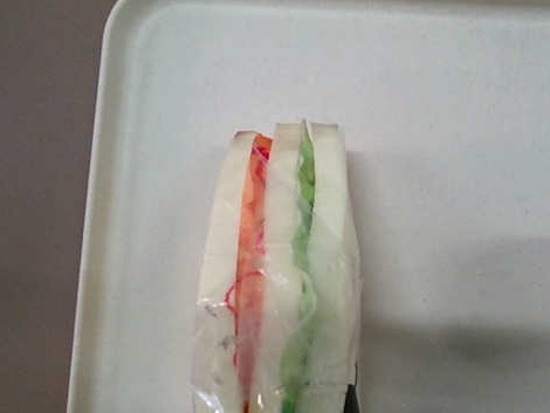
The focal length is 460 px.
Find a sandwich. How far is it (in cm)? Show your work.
Position in the image: (277, 311)
Edge pixels: (196, 317), (359, 322)
Size in the image = √((359 − 196)² + (322 − 317)²) = 163 px
True size ≈ 4.7 cm
Distance = focal length × true size ÷ size in the image = 460 × 4.7 ÷ 163 = 13.3 cm
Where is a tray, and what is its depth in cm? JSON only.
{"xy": [509, 115], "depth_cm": 19.8}
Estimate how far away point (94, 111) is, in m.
0.228
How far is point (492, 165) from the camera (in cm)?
19.9
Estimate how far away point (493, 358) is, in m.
0.199
